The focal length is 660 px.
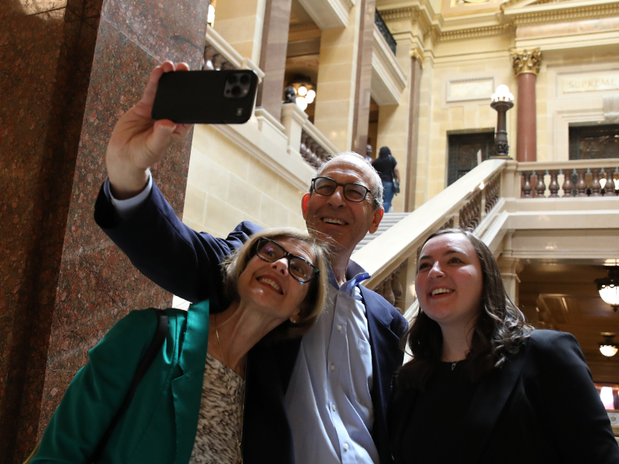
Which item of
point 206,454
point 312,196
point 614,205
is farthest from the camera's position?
point 614,205

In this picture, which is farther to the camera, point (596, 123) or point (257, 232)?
point (596, 123)

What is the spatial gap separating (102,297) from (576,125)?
51.6 ft

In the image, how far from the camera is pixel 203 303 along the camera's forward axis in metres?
1.62

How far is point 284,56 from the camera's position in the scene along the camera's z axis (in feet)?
34.9

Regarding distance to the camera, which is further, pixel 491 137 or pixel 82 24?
pixel 491 137

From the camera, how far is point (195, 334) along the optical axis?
1536 millimetres

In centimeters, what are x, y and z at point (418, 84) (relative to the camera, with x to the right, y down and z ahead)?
(284, -383, 1684)

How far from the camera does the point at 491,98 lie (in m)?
16.5

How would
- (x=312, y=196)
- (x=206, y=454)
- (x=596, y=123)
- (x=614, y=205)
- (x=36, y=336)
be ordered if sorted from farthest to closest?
(x=596, y=123) → (x=614, y=205) → (x=312, y=196) → (x=36, y=336) → (x=206, y=454)

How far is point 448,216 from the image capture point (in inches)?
263

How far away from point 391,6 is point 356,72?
13.1 feet

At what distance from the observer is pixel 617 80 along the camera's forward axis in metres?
15.3

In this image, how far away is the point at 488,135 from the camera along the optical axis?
16.6 metres

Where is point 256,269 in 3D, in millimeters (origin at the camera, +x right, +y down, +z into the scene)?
(-135, 97, 1679)

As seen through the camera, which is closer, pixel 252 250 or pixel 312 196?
pixel 252 250

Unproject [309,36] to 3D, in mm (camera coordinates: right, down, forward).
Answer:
(16, -4308, 14455)

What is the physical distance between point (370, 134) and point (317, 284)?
17.7m

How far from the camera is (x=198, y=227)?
7546 mm

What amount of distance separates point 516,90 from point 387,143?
3.45m

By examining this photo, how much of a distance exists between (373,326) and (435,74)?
16114 mm

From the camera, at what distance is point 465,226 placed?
25.5 ft

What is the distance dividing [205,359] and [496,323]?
2.86 ft
